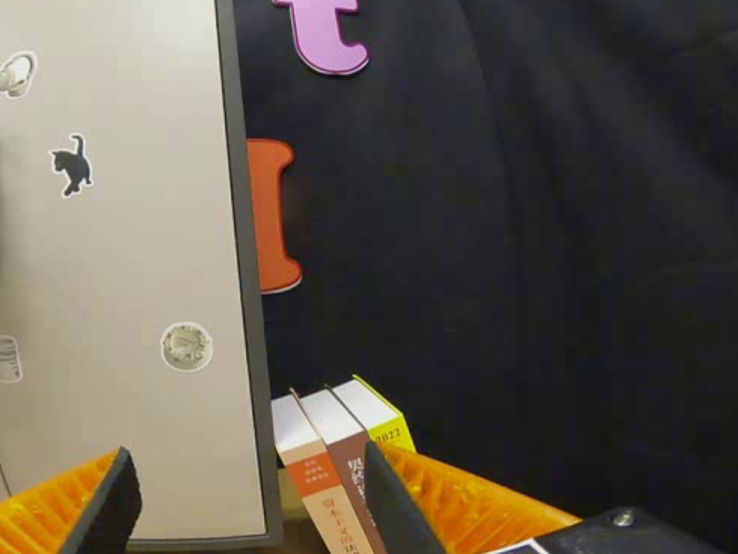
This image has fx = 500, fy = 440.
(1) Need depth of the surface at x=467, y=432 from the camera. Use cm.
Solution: 93.0 centimeters
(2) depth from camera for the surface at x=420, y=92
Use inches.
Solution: 35.4 inches
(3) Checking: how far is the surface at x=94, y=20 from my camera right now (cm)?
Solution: 32.0 centimeters
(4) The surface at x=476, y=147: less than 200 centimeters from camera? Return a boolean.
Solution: True
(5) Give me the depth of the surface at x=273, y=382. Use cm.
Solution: 83.6 centimeters
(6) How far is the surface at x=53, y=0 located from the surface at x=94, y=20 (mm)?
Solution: 56 millimeters
